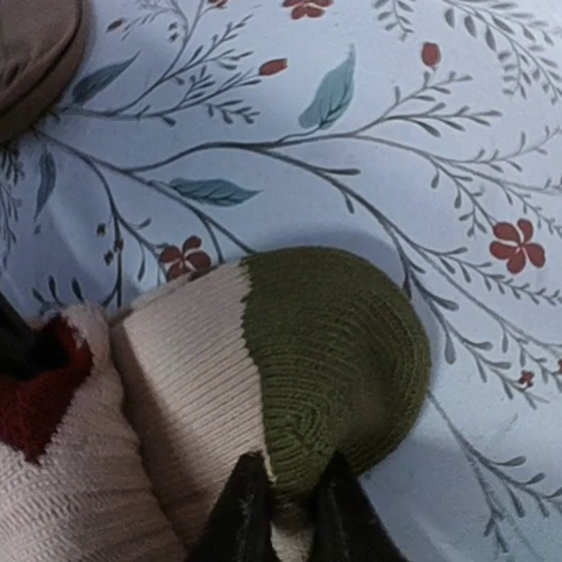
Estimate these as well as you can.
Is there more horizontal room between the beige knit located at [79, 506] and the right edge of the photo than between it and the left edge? Yes
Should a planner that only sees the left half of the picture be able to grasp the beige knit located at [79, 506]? Yes
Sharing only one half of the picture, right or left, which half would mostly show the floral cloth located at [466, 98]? Right
